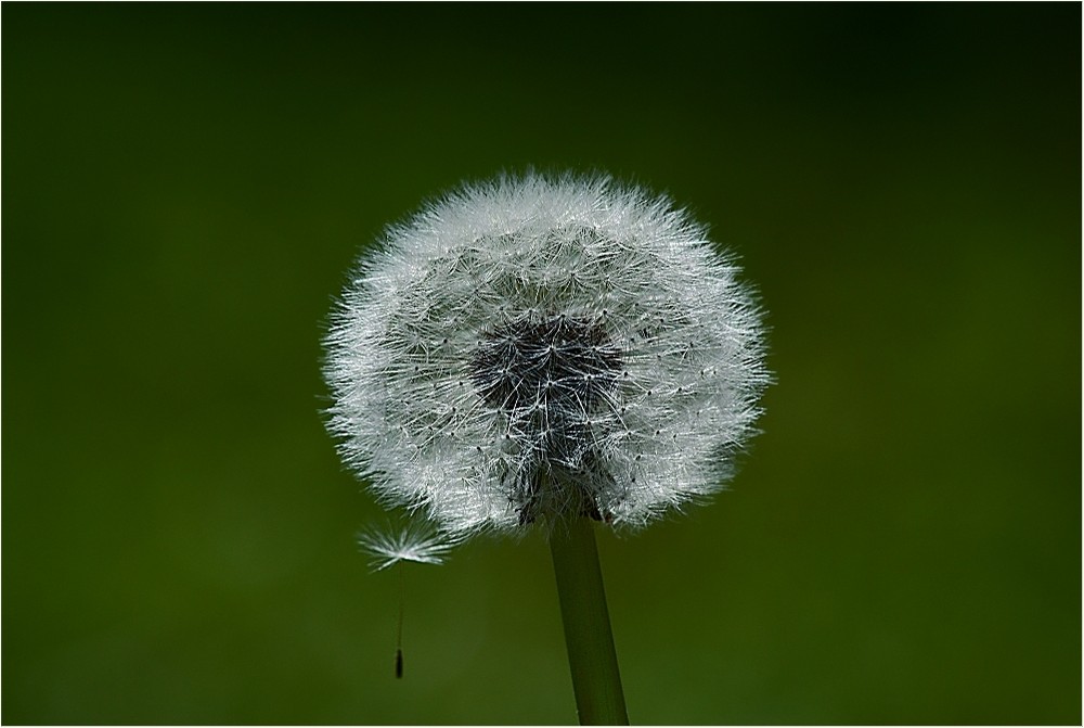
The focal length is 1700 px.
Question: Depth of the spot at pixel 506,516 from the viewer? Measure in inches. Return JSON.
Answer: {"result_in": 6.1}

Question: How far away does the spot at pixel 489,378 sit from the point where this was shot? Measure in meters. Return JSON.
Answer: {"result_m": 0.156}

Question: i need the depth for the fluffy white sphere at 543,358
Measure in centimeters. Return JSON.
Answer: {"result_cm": 15.3}

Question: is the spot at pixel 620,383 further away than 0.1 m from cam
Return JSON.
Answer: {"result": true}

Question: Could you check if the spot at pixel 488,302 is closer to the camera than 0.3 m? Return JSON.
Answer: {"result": true}

